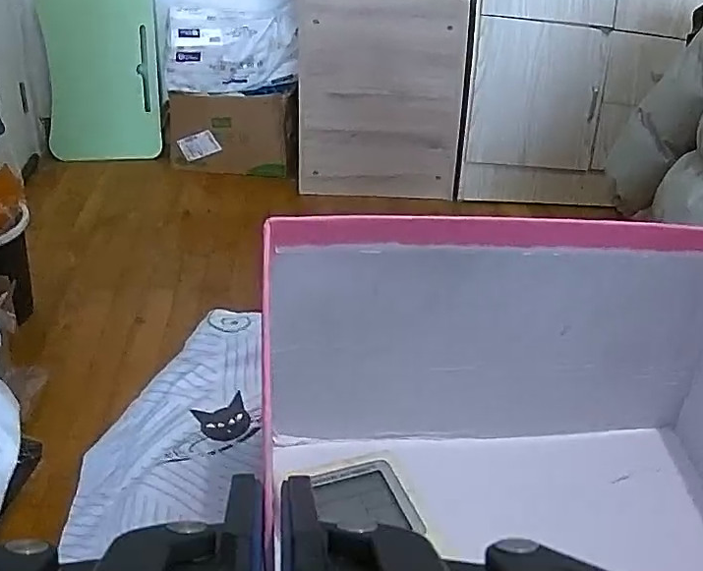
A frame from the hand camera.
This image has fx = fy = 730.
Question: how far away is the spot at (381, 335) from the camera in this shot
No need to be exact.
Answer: 29 cm or so.

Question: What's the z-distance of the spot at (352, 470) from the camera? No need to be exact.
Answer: Maybe 28 cm.

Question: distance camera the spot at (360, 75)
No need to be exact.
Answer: Maybe 193 cm.

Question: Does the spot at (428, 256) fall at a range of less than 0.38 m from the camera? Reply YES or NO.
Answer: YES.

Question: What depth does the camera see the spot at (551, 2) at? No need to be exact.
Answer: 180 cm from the camera.

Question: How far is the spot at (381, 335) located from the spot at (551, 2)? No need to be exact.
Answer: I'd say 177 cm.

